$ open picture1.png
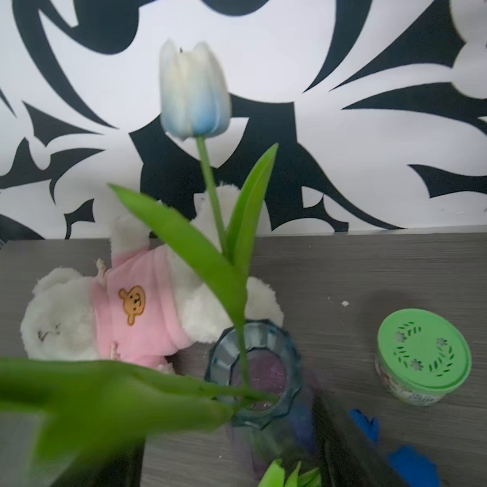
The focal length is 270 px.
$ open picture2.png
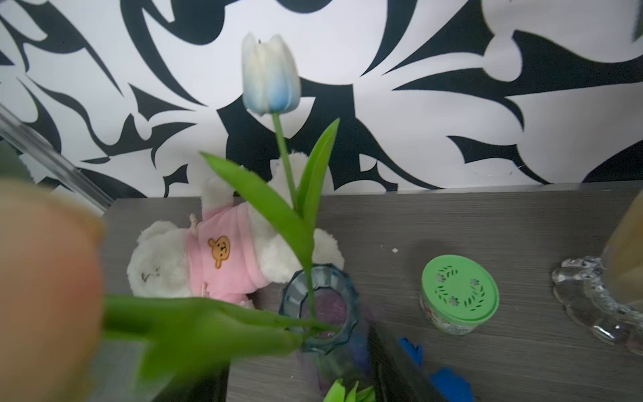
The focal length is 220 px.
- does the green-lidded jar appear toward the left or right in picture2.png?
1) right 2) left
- 1
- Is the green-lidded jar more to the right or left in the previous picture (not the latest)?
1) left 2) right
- 2
